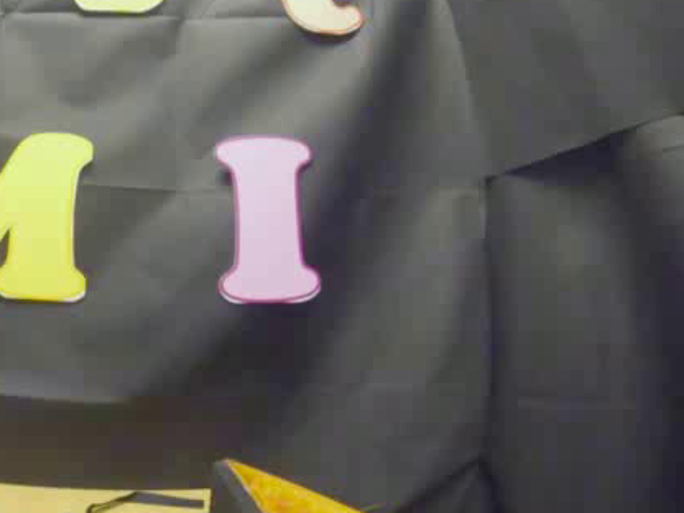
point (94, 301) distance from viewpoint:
73 centimetres.
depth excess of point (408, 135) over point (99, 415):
25 centimetres.
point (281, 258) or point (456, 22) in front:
Point (281, 258).
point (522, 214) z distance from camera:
88 centimetres.
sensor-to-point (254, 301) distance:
80 centimetres.
